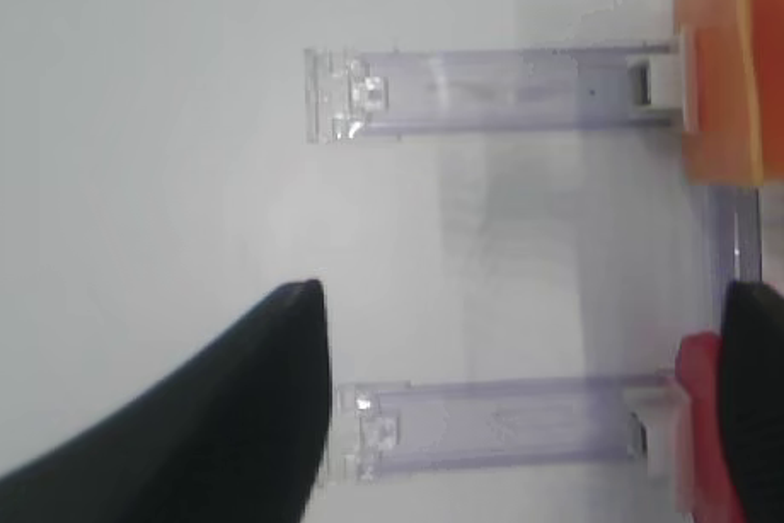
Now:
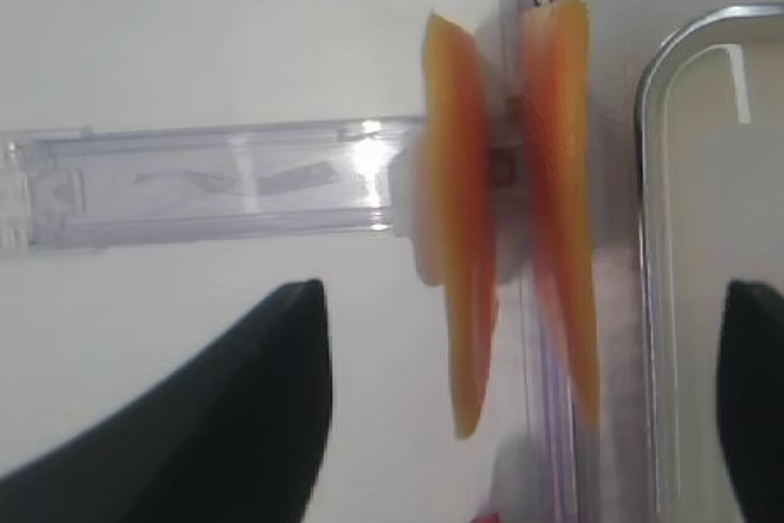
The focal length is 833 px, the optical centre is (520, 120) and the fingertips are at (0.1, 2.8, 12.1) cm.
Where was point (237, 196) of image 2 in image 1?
[498, 103]
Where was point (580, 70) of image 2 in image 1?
out of view
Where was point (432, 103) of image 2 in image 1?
out of view
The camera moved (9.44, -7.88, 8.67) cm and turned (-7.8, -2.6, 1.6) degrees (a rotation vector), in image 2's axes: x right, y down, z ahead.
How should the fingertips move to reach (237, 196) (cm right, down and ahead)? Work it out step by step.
Match in image 1: (498, 103)
Lens distortion: small
Corrected for the turn = (498, 103) rotated by (7.8, 2.6, -1.6) degrees = (534, -11)
Disparity in x = 534 − 237 = 297 px
Pixels from centre = 534 − 520 = 14 px
Depth = (focal length × move right − pixels from centre × move ahead) / disparity = (833 × 9.44 − 14 × 8.67) / 297 = (7863.52 − 121.38) / 297 = 7742.14 / 297 = 26.1 cm
Right of the camera = (x − centre x) × depth / focal length = (237 − 520) × 26.1 / 833 = -8.9 cm
Down from the camera = (y − centre y) × depth / focal length = (196 − 120) × 26.1 / 833 = 2.4 cm
From the fingertips = (right, down, depth) − fingertips = (-8.9, 2.4, 26.1) − (0.1, 2.8, 12.1) = (-9.0, -0.4, 14.0) cm
Between the fingers? no
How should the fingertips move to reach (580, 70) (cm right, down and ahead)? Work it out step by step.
Match in image 1: out of view, so can't triangulate
Estimated depth ≈ 15.8 cm
Right of the camera = (x − centre x) × depth / focal length = (580 − 520) × 15.8 / 833 = 1.1 cm
Down from the camera = (y − centre y) × depth / focal length = (70 − 120) × 15.8 / 833 = -0.9 cm
From the fingertips = (right, down, depth) − fingertips = (1.1, -0.9, 15.8) − (0.1, 2.8, 12.1) = (1.0, -3.7, 3.7) cm
Between the fingers? no
